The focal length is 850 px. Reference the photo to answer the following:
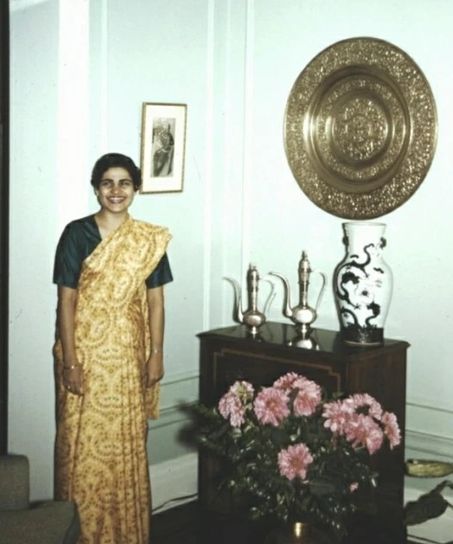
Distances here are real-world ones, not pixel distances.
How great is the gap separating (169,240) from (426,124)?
1.23 meters

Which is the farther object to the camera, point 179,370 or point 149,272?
point 179,370

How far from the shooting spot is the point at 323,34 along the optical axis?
12.6ft

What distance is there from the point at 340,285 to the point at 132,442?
108 cm

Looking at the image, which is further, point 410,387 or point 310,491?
point 410,387

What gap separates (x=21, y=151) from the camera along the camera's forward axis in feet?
11.5

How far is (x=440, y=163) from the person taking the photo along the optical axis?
3523 millimetres

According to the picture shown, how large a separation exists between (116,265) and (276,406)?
143cm

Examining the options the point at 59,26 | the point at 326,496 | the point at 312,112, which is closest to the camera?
the point at 326,496

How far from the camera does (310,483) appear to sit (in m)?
2.02

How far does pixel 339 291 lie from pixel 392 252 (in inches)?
11.9

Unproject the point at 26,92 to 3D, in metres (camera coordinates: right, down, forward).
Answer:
(-0.81, -0.73, 3.43)

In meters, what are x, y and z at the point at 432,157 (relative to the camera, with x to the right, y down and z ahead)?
(0.86, -0.48, 3.54)

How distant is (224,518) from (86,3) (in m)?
2.29

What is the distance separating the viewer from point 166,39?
3.89 metres

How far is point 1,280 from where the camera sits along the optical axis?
15.3 feet

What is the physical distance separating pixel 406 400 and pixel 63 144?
1812 millimetres

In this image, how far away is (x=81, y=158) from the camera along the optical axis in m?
3.41

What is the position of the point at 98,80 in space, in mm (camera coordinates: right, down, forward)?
(-545, -815, 3606)

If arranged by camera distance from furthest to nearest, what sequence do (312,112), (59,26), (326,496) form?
(312,112)
(59,26)
(326,496)

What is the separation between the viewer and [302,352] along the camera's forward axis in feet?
11.4

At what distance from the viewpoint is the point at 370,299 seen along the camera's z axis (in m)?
3.49

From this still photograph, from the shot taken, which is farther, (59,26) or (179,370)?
(179,370)
